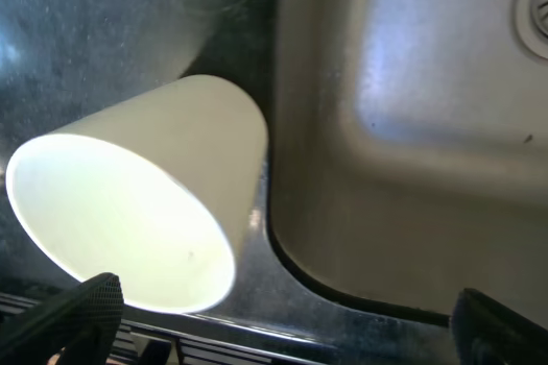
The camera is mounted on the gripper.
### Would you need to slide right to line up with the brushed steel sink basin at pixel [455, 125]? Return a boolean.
True

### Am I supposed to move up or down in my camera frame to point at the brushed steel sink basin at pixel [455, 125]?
Up.

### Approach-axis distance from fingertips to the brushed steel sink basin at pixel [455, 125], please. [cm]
~11.1 centimetres.

